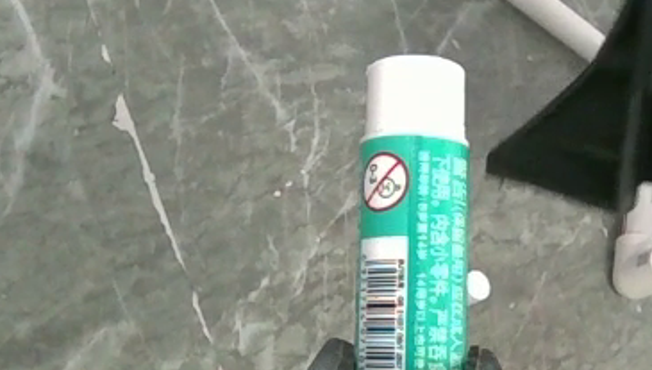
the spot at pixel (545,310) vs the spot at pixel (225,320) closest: the spot at pixel (225,320)
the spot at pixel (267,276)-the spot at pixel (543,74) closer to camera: the spot at pixel (267,276)
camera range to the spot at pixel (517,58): 0.62 meters
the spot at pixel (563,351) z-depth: 0.52 meters
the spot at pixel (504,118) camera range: 0.58 meters
